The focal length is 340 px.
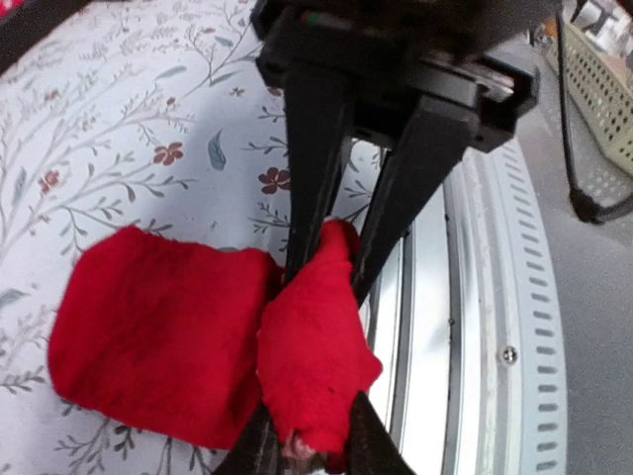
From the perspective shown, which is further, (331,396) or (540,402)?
(540,402)

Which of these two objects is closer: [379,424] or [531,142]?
[379,424]

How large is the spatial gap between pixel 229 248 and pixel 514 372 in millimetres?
158

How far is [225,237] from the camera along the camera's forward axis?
154 millimetres

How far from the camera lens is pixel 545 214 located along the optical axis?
212 mm

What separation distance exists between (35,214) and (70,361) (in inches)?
3.40

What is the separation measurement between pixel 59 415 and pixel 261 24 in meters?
0.167

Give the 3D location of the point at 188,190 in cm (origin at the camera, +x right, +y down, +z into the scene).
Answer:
(-6.3, -2.1, 16.3)

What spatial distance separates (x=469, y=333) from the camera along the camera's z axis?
152 mm

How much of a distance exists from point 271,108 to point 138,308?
14.7 cm

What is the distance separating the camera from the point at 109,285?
121 millimetres

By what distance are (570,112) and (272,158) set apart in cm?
41.0

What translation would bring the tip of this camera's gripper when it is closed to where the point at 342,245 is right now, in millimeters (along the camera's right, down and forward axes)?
(10, -47, 19)

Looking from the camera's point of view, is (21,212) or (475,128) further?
(21,212)

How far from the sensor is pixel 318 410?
0.071 meters

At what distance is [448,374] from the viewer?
141mm

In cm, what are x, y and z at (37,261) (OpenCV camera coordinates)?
(-13.4, 1.4, 12.5)

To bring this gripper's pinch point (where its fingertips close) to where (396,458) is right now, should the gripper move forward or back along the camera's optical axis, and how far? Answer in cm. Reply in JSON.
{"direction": "back", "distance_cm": 3.6}

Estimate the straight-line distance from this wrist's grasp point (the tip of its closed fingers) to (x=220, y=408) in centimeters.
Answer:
3.4

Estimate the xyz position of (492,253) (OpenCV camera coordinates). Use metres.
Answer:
(0.106, 0.012, 0.181)

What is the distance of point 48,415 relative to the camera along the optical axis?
95mm

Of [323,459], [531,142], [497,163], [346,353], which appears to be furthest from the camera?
[531,142]

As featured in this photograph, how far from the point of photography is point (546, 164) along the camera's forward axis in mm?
248

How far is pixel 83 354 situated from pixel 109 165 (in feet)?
0.341

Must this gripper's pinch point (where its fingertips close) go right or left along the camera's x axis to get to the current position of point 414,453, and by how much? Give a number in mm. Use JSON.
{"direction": "right", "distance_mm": 43}

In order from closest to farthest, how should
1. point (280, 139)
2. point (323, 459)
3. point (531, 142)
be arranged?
point (323, 459), point (280, 139), point (531, 142)

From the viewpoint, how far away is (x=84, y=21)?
0.238 m
